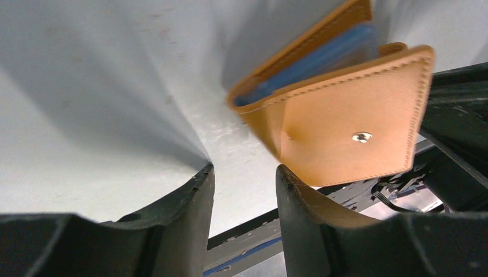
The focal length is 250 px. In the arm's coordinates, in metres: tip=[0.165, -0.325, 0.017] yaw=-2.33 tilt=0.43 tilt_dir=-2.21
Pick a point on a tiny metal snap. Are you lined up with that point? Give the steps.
Tiny metal snap: at (361, 138)
Spot straight below the gripper: (236, 159)
Gap right in the picture ≈ 0.054 m
Gap up in the picture ≈ 0.030 m
Picture right, in the arm's axes = (cos(yaw), sin(yaw)) = (cos(-2.33), sin(-2.33)) = (-0.688, -0.725)
Picture up, in the arm's axes = (-sin(yaw), cos(yaw)) = (0.725, -0.688)
Move = gap right × picture right + gap up × picture up = 0.054 × (-0.688, -0.725) + 0.030 × (0.725, -0.688) = (-0.015, -0.060) m
New position = tip + move = (0.165, -0.325) + (-0.015, -0.060) = (0.150, -0.385) m
Length of the move = √((-0.015)² + (-0.060)²) = 0.062 m
Lined up (within 0.02 m)? 0.062 ≥ 0.02, so no
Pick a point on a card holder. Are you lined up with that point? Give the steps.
Card holder: at (334, 123)
Spot straight below the gripper: (236, 159)
Gap right in the picture ≈ 0.038 m
Gap up in the picture ≈ 0.041 m
Picture right, in the arm's axes = (cos(yaw), sin(yaw)) = (cos(-2.33), sin(-2.33)) = (-0.688, -0.725)
Picture up, in the arm's axes = (-sin(yaw), cos(yaw)) = (0.725, -0.688)
Move = gap right × picture right + gap up × picture up = 0.038 × (-0.688, -0.725) + 0.041 × (0.725, -0.688) = (0.004, -0.056) m
New position = tip + move = (0.165, -0.325) + (0.004, -0.056) = (0.169, -0.381) m
Length of the move = √(0.004² + (-0.056)²) = 0.056 m
Lined up (within 0.02 m)? 0.056 ≥ 0.02, so no
